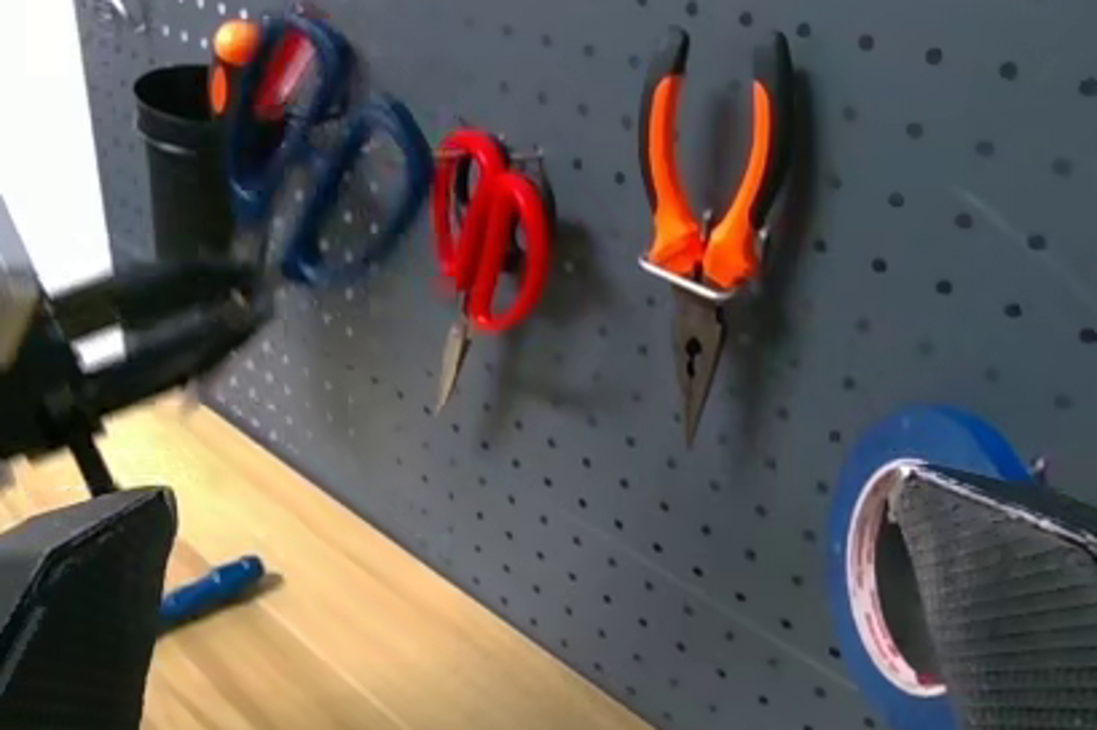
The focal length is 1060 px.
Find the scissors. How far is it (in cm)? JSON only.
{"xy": [489, 205], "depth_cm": 46.8}
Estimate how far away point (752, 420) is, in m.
0.451
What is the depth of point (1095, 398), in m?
0.346
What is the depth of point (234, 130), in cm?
52.7
